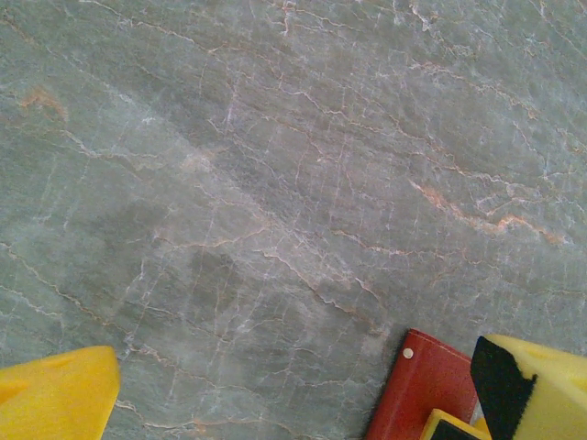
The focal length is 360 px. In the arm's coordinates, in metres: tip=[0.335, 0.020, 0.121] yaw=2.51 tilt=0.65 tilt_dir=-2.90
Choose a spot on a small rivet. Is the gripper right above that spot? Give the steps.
Small rivet: at (408, 353)
Spot straight below the gripper: (205, 291)
Offset right in the image ≈ 0.129 m
Offset up in the image ≈ -0.049 m
Image right, in the arm's axes = (cos(yaw), sin(yaw)) = (cos(2.51), sin(2.51)) = (-0.807, 0.590)
Image up, in the arm's axes = (-sin(yaw), cos(yaw)) = (-0.590, -0.807)
Move = offset right × image right + offset up × image up = 0.129 × (-0.807, 0.590) + (-0.049) × (-0.590, -0.807) = (-0.075, 0.116) m
Goal = tip + move = (0.335, 0.020) + (-0.075, 0.116) = (0.260, 0.136) m
Length of the move = √((-0.075)² + 0.116²) = 0.138 m
Lined up (within 0.02 m)? 0.138 ≥ 0.02, so no
